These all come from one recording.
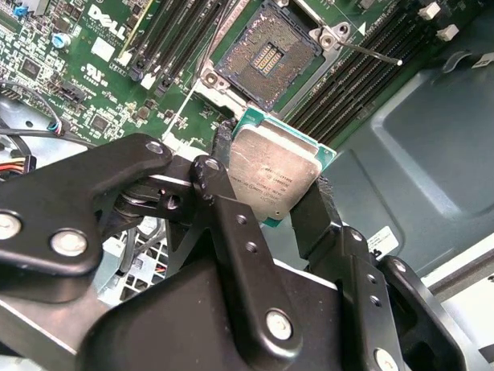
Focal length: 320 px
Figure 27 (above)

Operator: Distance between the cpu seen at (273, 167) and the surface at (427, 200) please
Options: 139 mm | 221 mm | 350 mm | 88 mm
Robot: 88 mm
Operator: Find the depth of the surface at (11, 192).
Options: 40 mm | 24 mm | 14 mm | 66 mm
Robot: 66 mm
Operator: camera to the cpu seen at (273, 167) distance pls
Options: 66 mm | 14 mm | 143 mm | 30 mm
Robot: 143 mm
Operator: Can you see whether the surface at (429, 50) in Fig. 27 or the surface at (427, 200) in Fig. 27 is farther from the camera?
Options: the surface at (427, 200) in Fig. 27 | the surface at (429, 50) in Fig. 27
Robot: the surface at (429, 50) in Fig. 27
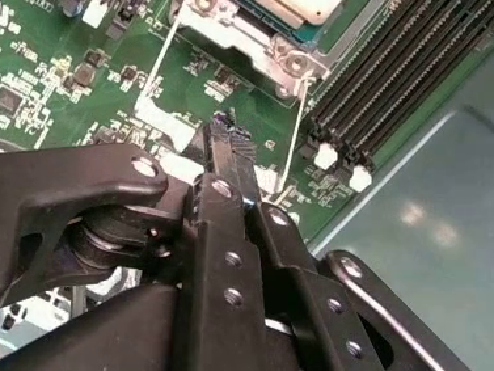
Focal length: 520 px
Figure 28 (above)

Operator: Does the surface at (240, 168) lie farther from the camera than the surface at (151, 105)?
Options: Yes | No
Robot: No
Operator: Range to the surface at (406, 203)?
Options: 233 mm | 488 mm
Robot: 233 mm
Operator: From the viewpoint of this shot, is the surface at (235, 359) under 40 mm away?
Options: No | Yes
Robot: No
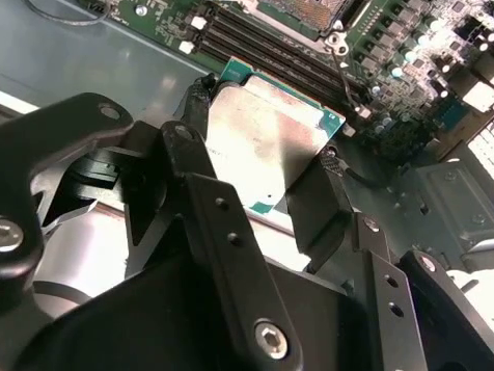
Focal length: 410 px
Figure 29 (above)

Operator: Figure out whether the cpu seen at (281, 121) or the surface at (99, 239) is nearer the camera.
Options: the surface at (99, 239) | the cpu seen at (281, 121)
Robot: the cpu seen at (281, 121)
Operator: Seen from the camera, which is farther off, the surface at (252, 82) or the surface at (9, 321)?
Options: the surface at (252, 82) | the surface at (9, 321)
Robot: the surface at (252, 82)
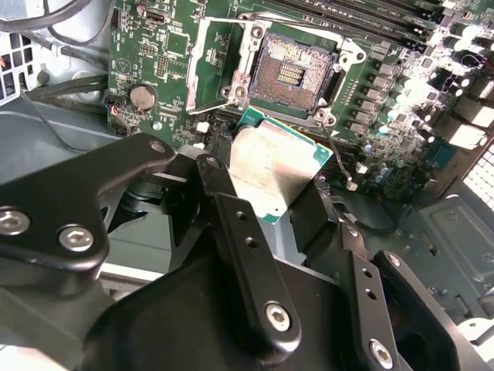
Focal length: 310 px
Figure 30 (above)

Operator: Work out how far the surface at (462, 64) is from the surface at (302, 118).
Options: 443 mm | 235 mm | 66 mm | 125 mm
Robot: 125 mm
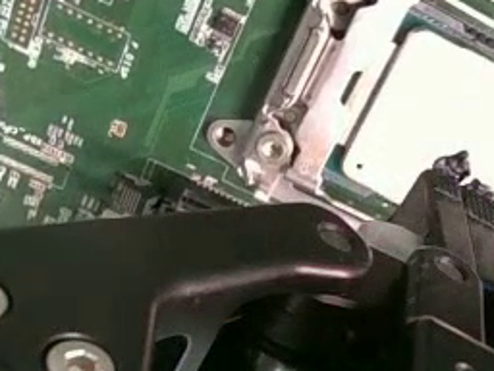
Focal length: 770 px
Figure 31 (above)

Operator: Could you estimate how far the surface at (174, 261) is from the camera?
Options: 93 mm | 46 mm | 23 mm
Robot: 93 mm
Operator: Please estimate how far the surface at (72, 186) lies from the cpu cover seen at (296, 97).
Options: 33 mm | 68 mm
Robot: 68 mm
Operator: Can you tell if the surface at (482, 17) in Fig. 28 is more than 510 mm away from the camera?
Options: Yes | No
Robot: No
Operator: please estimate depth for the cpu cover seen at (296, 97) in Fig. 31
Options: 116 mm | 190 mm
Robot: 190 mm
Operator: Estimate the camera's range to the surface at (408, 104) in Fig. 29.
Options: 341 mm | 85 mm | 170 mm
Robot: 341 mm
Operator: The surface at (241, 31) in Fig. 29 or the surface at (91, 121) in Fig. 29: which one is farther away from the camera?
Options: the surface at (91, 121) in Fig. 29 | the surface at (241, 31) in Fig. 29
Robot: the surface at (241, 31) in Fig. 29
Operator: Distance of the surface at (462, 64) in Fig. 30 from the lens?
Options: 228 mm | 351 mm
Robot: 228 mm
